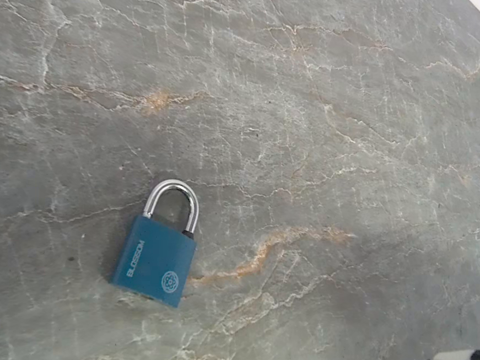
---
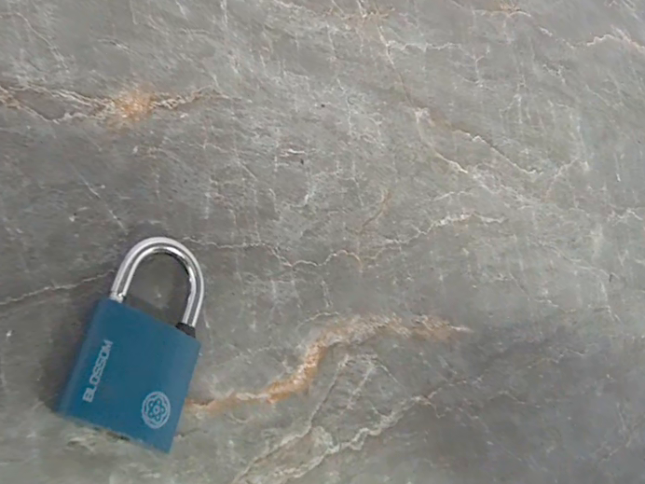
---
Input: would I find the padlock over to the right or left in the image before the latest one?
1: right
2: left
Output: 2
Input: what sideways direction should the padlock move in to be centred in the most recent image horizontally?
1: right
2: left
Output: 1
